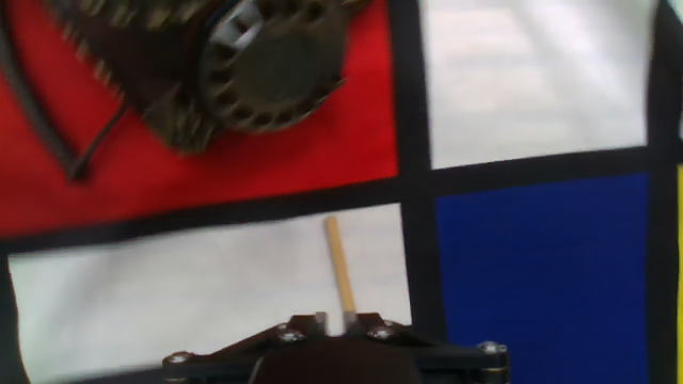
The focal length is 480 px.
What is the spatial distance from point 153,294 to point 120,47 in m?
0.19

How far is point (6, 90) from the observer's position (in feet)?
1.10

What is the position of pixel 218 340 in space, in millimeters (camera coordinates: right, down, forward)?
(-98, 119, 374)

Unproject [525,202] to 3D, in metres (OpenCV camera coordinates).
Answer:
(0.136, 0.011, 0.364)

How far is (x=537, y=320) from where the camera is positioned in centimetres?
38.2

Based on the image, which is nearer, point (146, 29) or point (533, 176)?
point (146, 29)

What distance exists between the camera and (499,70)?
1.133 ft

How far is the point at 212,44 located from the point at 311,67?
0.187 ft

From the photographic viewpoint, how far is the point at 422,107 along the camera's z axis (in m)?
0.35

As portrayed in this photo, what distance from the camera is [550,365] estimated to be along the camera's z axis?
1.279 ft

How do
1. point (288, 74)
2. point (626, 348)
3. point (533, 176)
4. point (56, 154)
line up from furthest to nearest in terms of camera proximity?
point (626, 348), point (533, 176), point (56, 154), point (288, 74)

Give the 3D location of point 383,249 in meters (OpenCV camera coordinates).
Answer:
(0.030, 0.047, 0.367)

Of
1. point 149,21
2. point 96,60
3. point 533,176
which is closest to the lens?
point 149,21

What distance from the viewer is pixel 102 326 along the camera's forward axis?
1.209 ft

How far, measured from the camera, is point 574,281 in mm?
377

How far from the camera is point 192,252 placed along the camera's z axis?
361 millimetres

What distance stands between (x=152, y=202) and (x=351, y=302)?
0.17m

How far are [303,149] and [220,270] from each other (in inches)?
4.39

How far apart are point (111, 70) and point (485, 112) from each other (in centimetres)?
24.8

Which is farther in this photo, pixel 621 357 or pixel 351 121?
pixel 621 357

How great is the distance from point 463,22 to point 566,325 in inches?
9.74

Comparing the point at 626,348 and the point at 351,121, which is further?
the point at 626,348

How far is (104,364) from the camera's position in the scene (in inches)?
14.72
